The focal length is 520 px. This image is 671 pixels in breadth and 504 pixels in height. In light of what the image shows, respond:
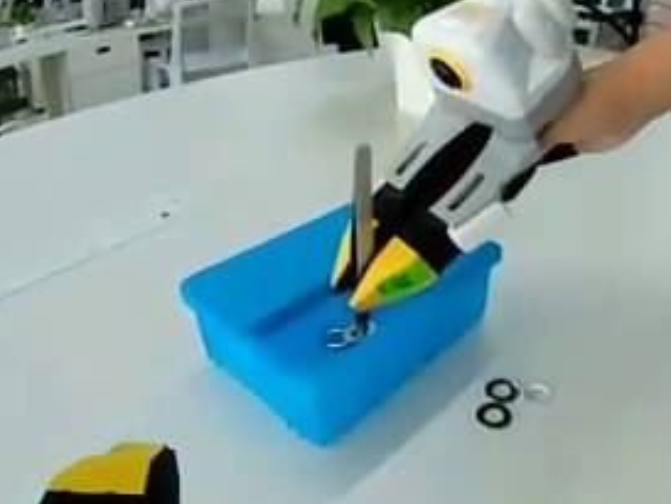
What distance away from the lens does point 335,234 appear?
37.5cm

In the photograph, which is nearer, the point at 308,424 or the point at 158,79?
the point at 308,424

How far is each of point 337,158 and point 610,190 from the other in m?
0.319

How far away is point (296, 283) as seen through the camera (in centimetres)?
36.0

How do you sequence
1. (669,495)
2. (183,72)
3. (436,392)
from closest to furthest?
(669,495) < (436,392) < (183,72)

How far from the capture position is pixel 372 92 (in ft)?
3.001

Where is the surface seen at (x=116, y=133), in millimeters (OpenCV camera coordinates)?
(-359, -181, 774)

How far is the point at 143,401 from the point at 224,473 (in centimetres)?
7.5

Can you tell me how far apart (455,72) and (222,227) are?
0.951 feet

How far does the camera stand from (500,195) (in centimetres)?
25.7

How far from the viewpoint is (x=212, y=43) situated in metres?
2.519

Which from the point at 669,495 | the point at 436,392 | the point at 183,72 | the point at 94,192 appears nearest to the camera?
the point at 669,495

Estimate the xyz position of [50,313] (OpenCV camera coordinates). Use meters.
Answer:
(-0.226, 0.050, 0.363)

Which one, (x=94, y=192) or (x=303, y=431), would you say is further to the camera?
(x=94, y=192)

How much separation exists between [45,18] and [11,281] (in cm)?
530.1

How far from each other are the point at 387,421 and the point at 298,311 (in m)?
0.111

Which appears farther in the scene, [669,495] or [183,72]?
[183,72]

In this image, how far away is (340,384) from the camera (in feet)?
0.791

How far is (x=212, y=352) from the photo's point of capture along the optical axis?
0.998 feet

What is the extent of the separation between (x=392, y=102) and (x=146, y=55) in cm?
226.4

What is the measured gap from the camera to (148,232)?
0.471 meters

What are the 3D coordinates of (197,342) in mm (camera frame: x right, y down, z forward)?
(-92, 60, 333)

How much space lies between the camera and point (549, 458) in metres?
0.233
